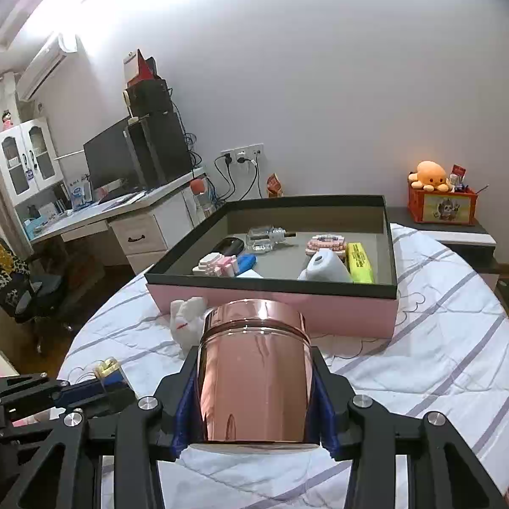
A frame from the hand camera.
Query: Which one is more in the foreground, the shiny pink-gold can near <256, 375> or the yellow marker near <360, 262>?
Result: the shiny pink-gold can
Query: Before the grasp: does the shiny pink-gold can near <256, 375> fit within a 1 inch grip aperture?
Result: no
